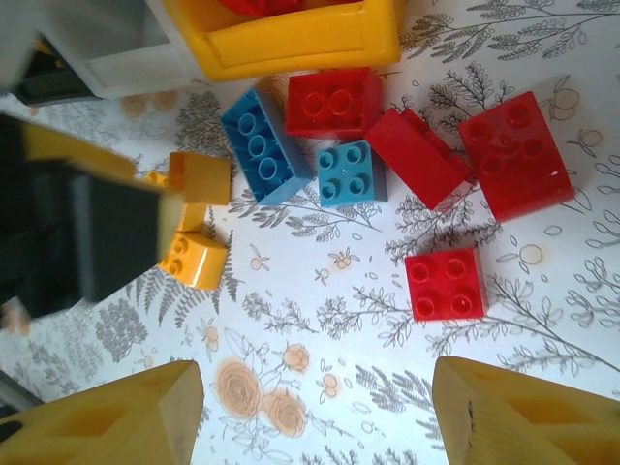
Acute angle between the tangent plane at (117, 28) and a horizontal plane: 89 deg
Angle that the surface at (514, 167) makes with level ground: 11 deg
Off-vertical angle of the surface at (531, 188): 59 deg
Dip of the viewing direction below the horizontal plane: 59 deg
